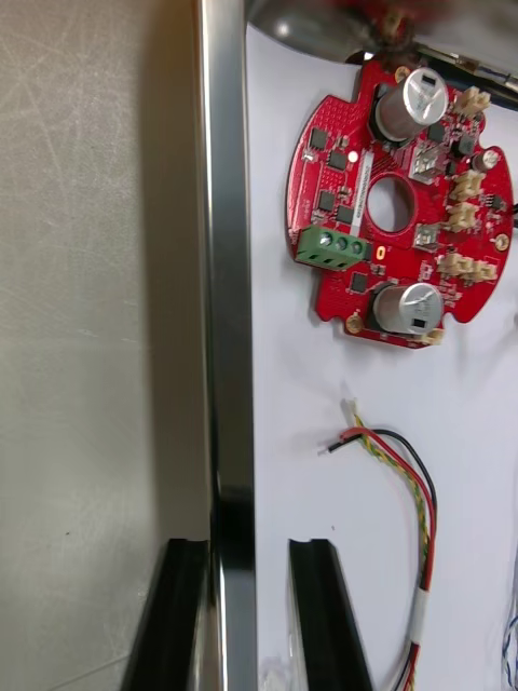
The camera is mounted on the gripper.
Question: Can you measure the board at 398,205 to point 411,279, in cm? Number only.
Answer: 2.7

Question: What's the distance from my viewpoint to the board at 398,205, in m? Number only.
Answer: 0.152

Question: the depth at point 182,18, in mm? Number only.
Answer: 112

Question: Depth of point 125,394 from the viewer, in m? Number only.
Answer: 0.117

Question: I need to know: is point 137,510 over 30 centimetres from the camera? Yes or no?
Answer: No

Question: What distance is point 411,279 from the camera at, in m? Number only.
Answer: 0.151

